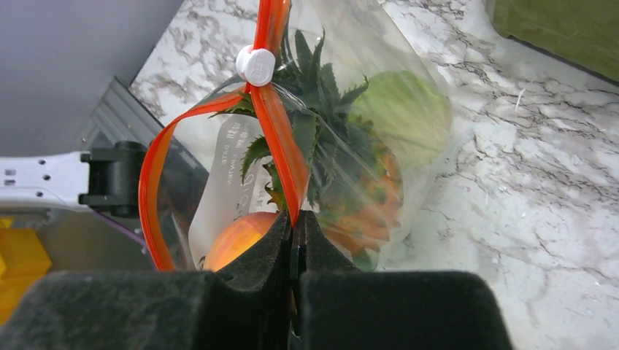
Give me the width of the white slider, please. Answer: about 16 millimetres
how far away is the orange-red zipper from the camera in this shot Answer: about 129 millimetres
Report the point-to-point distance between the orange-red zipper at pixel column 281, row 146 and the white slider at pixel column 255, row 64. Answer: about 35 millimetres
